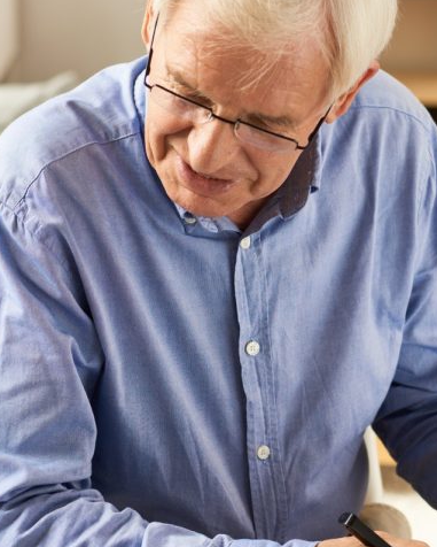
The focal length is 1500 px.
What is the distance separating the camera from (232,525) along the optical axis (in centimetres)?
130

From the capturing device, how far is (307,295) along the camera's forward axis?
4.24 feet

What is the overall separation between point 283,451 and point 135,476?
13cm

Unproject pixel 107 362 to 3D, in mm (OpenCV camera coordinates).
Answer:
(-92, 74, 1237)

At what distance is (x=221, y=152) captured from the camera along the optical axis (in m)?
1.14

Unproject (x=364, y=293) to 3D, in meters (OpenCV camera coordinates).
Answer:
(0.13, 0.02, 1.31)

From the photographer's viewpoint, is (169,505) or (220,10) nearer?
(220,10)

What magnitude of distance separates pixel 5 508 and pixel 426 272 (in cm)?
45

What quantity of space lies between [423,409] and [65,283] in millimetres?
392

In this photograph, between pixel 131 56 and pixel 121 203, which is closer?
pixel 121 203

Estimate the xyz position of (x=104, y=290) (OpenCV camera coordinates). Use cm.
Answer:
(-9, 1, 122)

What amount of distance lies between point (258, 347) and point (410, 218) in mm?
181

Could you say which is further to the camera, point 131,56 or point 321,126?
point 131,56

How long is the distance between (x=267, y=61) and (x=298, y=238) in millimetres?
225

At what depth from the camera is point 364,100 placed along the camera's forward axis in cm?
133

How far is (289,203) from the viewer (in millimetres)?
1266

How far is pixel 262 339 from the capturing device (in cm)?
128

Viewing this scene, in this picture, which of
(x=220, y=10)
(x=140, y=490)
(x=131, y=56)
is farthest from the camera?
(x=131, y=56)

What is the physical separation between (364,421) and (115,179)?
1.07 feet

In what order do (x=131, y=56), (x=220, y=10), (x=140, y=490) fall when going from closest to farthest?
(x=220, y=10) < (x=140, y=490) < (x=131, y=56)

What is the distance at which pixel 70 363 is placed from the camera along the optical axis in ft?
3.84

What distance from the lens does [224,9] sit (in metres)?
1.08

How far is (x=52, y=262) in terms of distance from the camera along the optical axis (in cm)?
118
